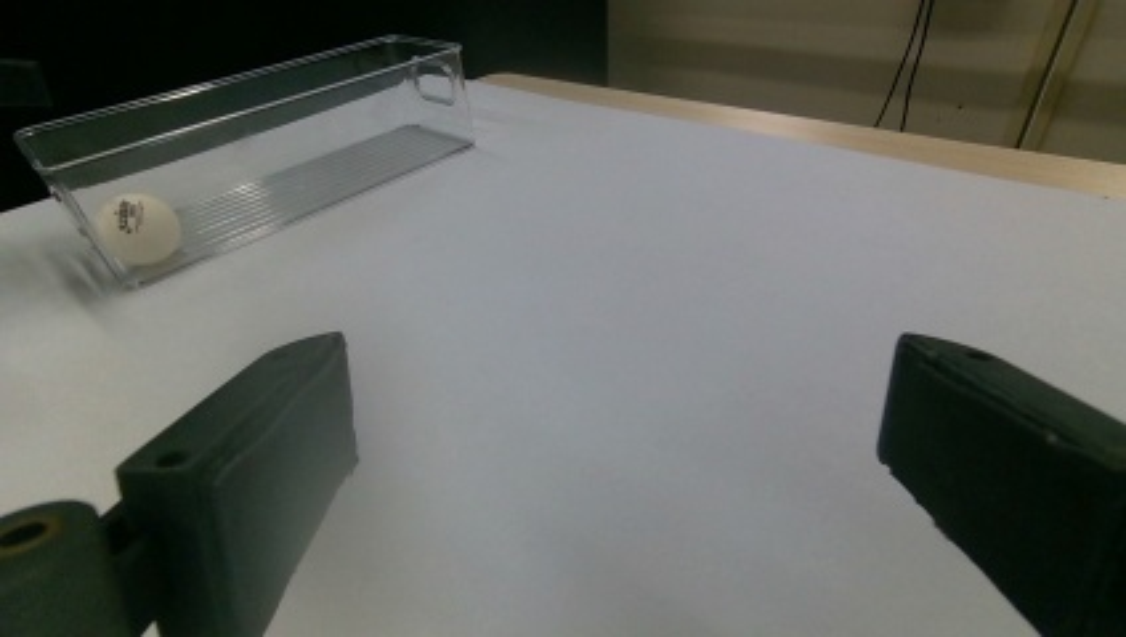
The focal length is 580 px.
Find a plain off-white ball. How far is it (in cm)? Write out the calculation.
Position in the image: (139, 221)
Endpoints: (138, 195), (138, 264)
Size in the image = 264 − 195 = 69 px
True size ≈ 3.8 cm
Depth = focal length × true size / size in the image = 580 × 3.8 / 69 = 31.9 cm
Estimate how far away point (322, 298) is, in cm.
29.7
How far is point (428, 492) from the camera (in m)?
0.19
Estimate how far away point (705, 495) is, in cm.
18.0
